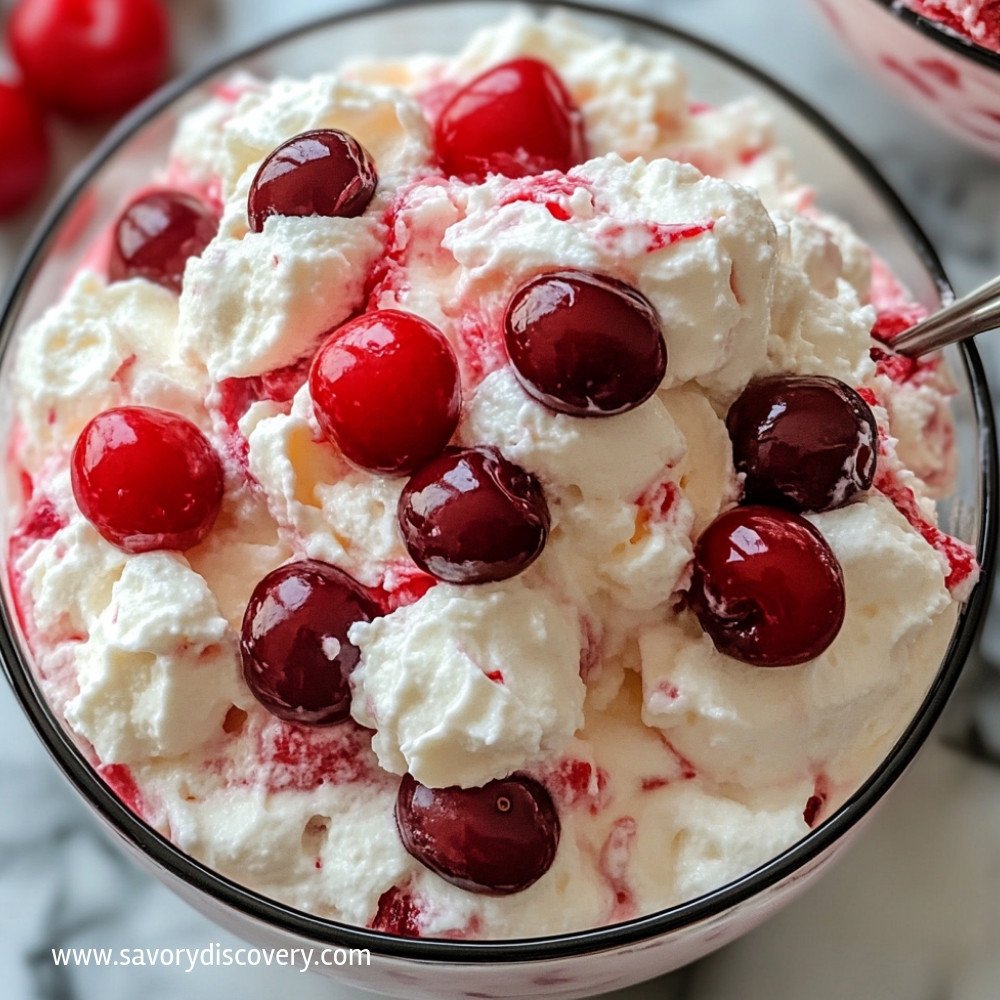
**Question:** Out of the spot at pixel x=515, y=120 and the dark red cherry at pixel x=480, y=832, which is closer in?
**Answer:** The dark red cherry at pixel x=480, y=832.

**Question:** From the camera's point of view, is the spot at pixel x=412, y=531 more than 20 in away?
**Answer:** Nope.

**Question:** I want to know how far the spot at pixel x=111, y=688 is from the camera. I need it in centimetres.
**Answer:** Roughly 26.7 cm.

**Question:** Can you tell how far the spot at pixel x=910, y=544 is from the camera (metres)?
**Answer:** Roughly 0.268 m.

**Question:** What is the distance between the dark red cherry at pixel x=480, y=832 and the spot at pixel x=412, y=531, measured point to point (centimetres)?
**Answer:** Roughly 4.1 cm.

